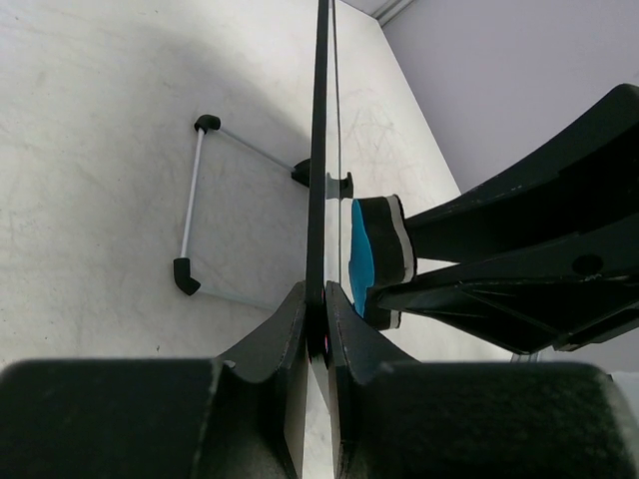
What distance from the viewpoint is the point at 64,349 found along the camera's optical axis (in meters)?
0.197

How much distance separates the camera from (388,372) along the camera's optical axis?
0.034 meters

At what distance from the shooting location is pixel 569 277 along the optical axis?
0.139 metres

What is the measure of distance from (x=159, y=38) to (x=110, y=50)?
0.056m

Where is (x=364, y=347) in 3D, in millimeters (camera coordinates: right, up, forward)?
(9, -22, 85)

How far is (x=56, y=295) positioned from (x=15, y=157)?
0.081m

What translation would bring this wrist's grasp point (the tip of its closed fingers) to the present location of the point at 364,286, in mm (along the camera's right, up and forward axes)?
(20, 0, 15)

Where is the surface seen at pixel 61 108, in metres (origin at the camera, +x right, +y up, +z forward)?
(-0.163, 0.086, 0.243)

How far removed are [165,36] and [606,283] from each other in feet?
1.195

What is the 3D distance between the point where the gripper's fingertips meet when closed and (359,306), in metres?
0.037

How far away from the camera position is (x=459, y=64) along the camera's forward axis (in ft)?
2.617

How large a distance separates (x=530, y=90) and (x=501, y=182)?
2.326 feet

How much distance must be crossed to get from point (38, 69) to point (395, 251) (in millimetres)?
251

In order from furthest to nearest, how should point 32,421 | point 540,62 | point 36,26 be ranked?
point 540,62
point 36,26
point 32,421

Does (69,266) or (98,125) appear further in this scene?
(98,125)

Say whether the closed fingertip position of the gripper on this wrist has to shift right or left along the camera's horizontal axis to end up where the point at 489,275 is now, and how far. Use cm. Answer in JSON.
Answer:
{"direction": "right", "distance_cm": 6.8}

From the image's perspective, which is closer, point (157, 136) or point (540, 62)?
point (157, 136)

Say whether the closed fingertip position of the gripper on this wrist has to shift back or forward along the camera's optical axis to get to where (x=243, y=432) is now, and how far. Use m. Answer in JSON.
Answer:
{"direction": "back", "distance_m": 0.105}

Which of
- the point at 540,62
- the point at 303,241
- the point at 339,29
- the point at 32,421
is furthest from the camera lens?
the point at 540,62

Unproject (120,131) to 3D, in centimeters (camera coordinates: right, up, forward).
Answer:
(-13.9, 7.9, 26.8)

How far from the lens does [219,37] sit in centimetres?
39.2

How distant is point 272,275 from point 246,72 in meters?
0.223

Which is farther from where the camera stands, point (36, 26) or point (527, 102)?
point (527, 102)

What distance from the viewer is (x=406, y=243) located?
0.494 ft

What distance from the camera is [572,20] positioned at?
0.686 meters

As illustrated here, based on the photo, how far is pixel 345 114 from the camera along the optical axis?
53.7 centimetres

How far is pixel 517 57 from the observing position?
2.432 feet
